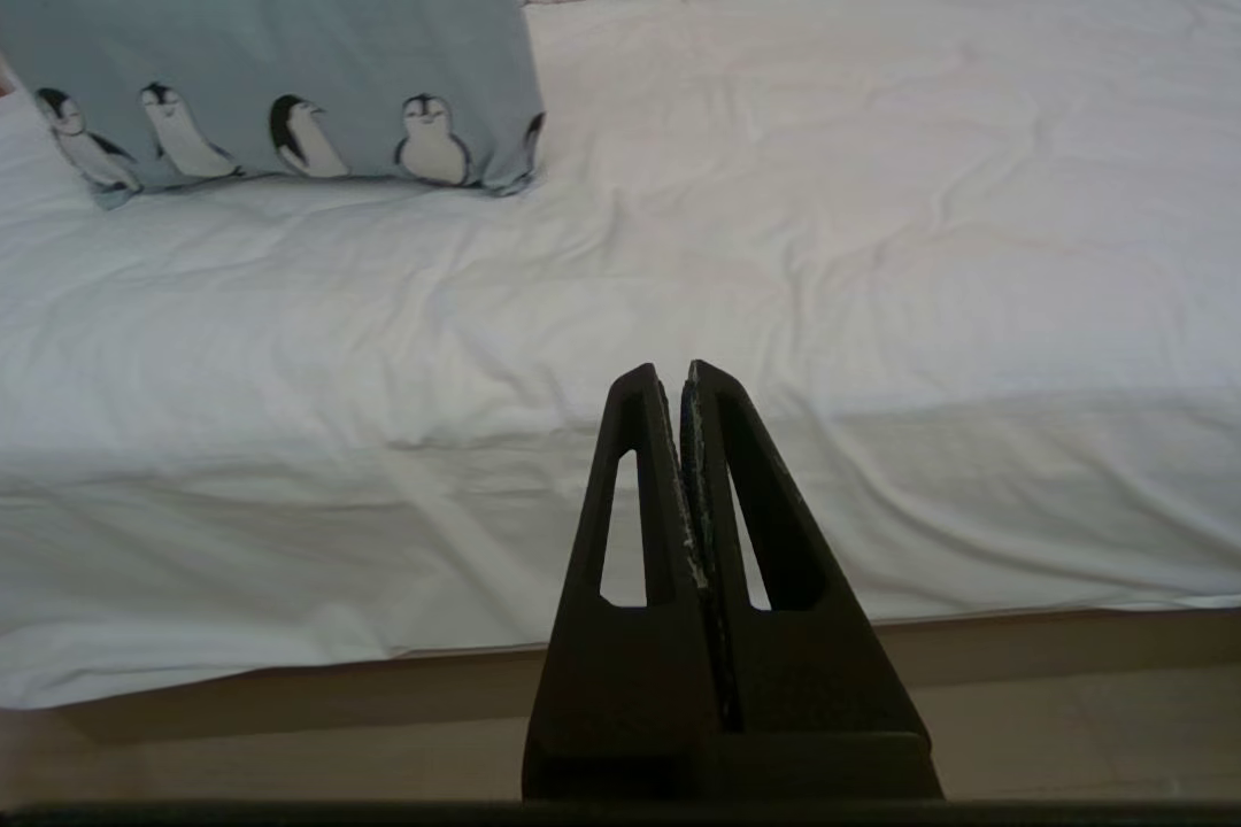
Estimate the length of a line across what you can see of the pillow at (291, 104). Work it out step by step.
Actual size ~ 46.3 cm
Opposite edges: (33, 104), (542, 104)
Size in the image = 542 - 33 = 509 px
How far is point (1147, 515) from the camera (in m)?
0.572
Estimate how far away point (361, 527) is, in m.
0.571
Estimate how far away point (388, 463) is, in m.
0.541
